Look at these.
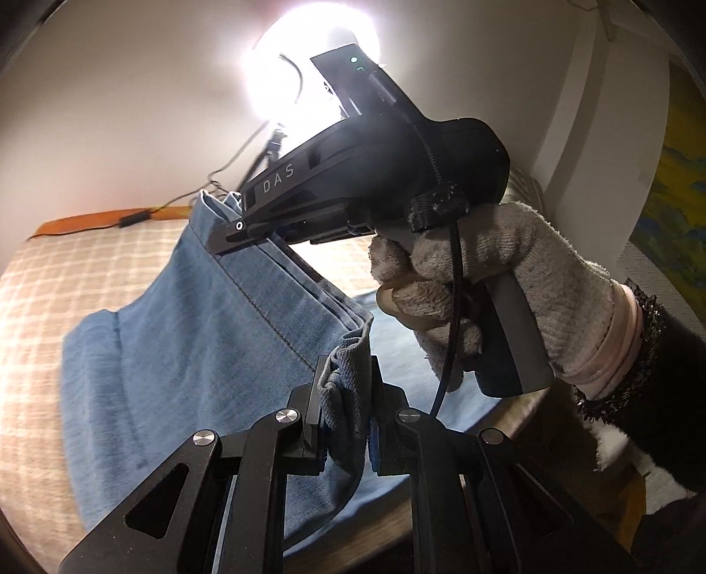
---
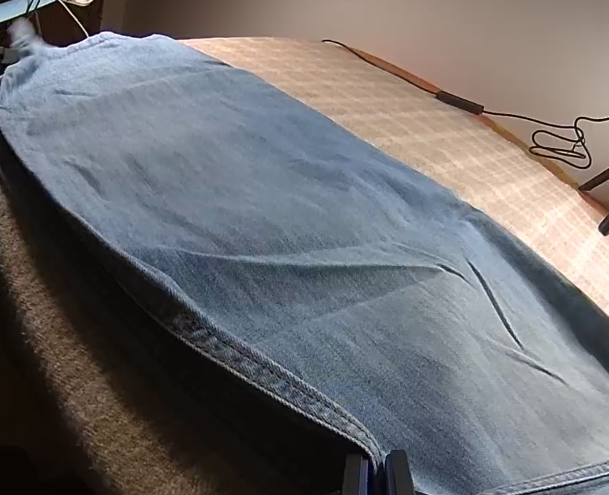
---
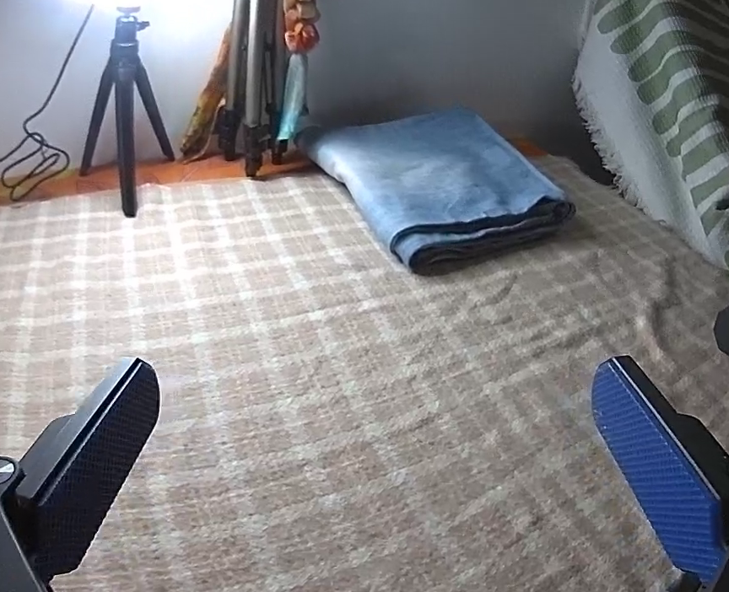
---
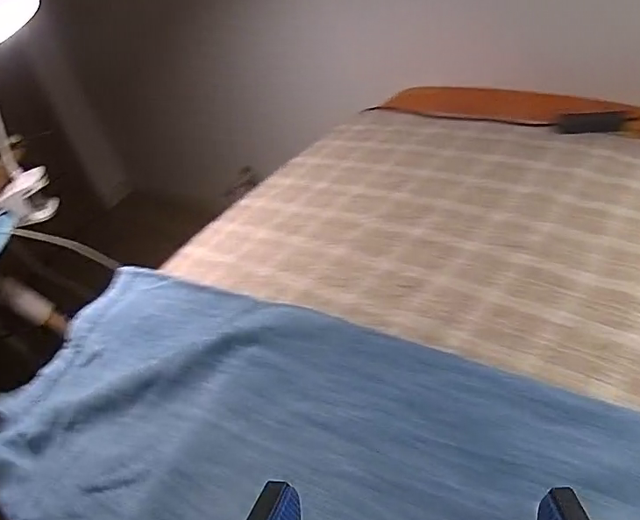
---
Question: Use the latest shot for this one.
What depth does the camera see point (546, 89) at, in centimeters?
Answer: 54.0 cm.

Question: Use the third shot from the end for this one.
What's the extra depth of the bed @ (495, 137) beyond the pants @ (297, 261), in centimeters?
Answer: 30.0 cm.

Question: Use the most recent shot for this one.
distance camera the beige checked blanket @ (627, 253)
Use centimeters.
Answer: 34.0 cm.

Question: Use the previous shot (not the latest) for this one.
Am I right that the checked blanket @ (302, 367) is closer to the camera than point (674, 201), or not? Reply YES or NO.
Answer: YES.

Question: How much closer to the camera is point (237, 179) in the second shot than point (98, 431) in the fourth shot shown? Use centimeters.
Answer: 10.5 cm.

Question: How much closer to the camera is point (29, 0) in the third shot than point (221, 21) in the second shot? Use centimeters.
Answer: 58.9 cm.

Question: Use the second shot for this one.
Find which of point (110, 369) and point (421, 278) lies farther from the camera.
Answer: Point (421, 278).

